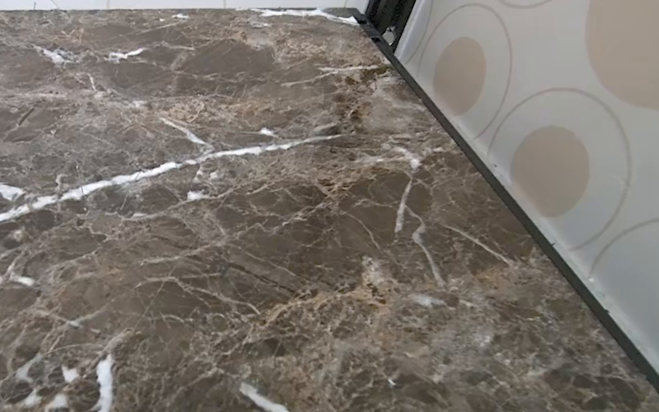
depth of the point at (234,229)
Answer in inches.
9.3 inches.
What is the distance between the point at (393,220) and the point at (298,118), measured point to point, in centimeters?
9.0 centimeters.
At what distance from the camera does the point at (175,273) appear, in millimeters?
206 millimeters.
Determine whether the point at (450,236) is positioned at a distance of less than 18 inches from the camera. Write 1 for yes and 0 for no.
1
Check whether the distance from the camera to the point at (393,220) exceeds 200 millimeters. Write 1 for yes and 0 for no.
1
